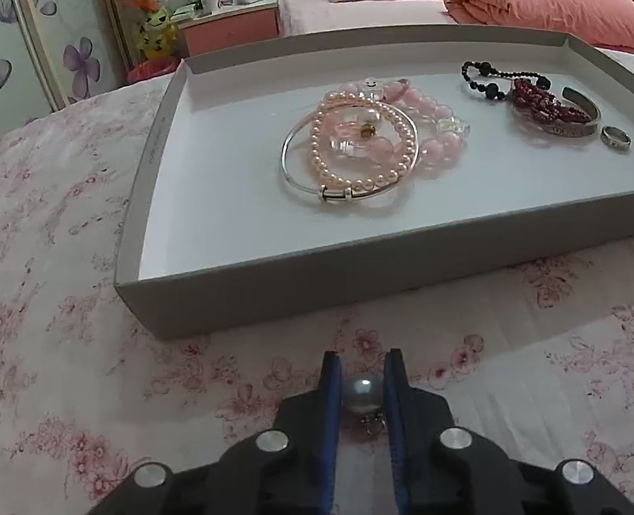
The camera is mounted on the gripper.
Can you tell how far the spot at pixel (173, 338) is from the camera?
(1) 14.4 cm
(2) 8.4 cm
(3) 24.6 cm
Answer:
(1)
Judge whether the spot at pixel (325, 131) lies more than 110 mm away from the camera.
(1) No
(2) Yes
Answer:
(2)
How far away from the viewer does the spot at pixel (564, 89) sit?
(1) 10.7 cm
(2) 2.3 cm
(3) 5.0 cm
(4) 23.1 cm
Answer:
(4)
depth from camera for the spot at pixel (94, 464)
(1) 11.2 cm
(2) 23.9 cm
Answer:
(1)
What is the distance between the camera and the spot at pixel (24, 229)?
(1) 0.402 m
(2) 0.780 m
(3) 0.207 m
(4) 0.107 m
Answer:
(3)
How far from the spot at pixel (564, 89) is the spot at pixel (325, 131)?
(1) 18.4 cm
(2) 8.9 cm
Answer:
(1)
